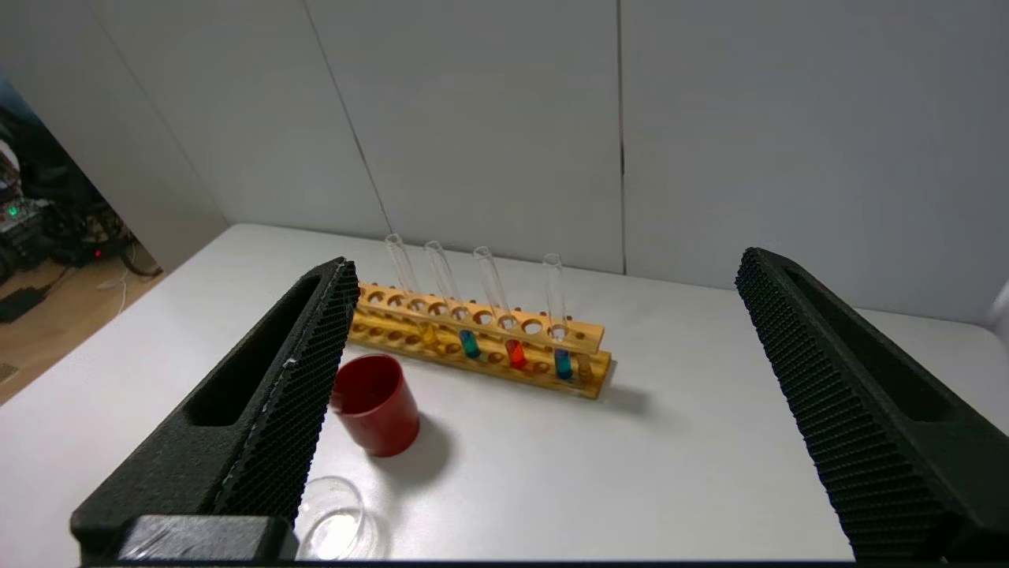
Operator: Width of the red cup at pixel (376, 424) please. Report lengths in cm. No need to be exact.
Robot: Approximately 7 centimetres.
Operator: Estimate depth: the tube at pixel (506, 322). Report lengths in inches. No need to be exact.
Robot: The tube at pixel (506, 322) sits about 22 inches away.
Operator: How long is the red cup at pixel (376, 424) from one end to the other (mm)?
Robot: 111 millimetres, roughly.
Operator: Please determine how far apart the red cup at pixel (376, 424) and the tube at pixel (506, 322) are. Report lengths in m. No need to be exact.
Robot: Somewhere around 0.17 metres.
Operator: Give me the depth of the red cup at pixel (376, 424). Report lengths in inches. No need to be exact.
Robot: I'd estimate 20 inches.
